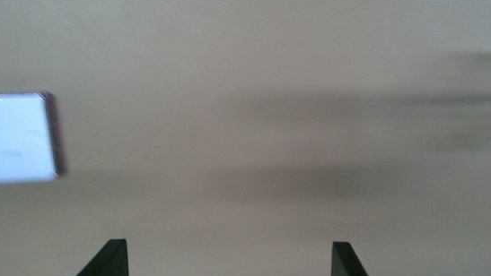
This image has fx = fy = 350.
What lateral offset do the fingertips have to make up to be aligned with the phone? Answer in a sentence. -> That's 22.2 centimetres to the left.
